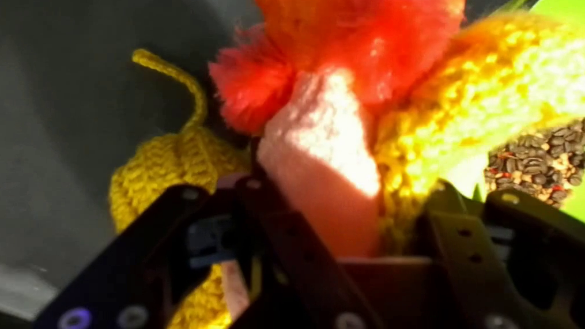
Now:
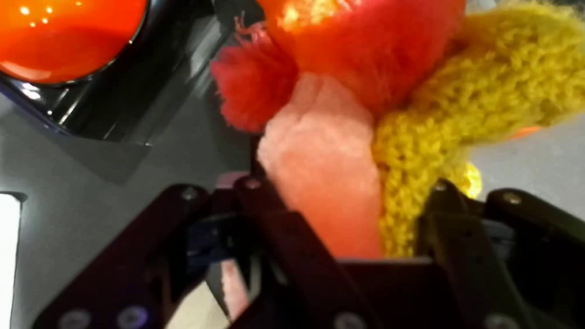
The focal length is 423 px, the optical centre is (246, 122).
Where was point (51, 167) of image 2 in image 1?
out of view
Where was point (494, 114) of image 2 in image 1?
moved
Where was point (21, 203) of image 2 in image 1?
out of view
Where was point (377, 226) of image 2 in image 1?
moved
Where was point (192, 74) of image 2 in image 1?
out of view
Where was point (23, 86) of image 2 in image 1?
out of view
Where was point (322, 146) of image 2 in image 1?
moved
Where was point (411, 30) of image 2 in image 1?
moved
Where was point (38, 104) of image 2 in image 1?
out of view
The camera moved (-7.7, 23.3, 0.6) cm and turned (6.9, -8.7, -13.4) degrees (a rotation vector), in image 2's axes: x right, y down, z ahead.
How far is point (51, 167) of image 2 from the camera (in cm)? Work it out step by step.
Match in image 1: out of view, so can't triangulate
Depth by eye ~ 28.2 cm
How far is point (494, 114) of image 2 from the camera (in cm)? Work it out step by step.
Match in image 1: it moved, so can't triangulate
Depth by eye ~ 12.4 cm
